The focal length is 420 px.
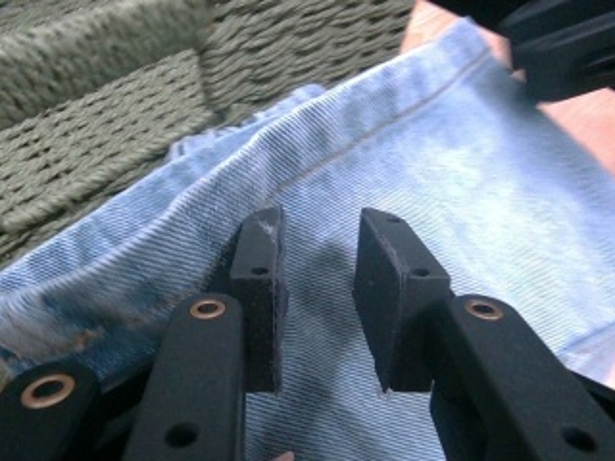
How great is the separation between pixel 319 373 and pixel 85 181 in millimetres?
96

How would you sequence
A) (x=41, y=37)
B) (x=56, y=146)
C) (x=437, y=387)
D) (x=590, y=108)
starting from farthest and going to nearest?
(x=590, y=108) > (x=56, y=146) > (x=41, y=37) > (x=437, y=387)

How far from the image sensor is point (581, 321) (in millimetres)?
150

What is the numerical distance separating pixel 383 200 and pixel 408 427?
65mm

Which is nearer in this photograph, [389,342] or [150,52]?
[389,342]

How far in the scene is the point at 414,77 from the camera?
145mm

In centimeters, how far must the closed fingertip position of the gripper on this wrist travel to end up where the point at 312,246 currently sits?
0.4

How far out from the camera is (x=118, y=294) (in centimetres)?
8.4

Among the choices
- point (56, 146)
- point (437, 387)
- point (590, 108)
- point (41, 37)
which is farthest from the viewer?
point (590, 108)

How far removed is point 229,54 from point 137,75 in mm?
38

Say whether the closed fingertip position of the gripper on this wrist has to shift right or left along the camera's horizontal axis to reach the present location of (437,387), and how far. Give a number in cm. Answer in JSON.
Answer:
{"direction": "right", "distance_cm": 2.0}

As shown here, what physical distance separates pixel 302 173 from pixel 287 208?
1.1 centimetres

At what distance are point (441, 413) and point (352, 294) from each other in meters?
0.039

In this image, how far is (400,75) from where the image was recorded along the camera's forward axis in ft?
0.453

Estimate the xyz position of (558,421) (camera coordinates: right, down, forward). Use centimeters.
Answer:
(3.0, 2.3, 5.1)

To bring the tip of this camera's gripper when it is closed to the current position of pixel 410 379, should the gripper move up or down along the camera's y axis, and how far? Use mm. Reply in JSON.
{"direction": "down", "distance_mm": 21}

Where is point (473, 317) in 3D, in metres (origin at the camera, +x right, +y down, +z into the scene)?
(0.027, 0.014, 0.070)

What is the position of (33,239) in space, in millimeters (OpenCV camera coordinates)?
(-89, 3, 130)

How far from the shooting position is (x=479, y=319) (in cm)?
7.0

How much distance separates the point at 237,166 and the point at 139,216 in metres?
0.025

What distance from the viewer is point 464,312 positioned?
7.2 cm

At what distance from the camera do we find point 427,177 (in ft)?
0.479

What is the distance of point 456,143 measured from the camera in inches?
6.25

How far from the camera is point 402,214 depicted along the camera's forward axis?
13.5cm

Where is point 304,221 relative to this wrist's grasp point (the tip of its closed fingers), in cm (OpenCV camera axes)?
(-0.4, -1.0, 0.1)

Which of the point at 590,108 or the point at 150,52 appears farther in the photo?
the point at 590,108
